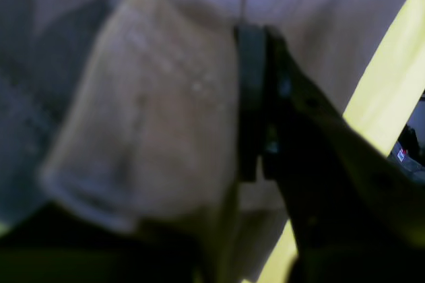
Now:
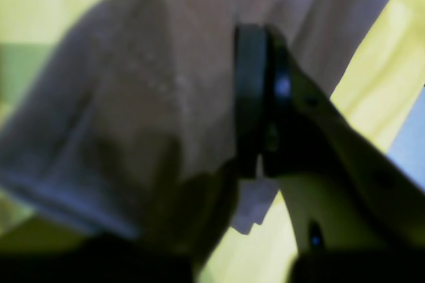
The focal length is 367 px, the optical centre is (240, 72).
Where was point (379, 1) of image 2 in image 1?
out of view
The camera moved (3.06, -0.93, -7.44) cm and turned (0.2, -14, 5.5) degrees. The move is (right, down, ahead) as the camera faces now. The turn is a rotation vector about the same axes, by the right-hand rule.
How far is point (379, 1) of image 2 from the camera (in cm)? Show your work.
Same point in image 1: out of view, so can't triangulate
Estimated depth: about 22.6 cm
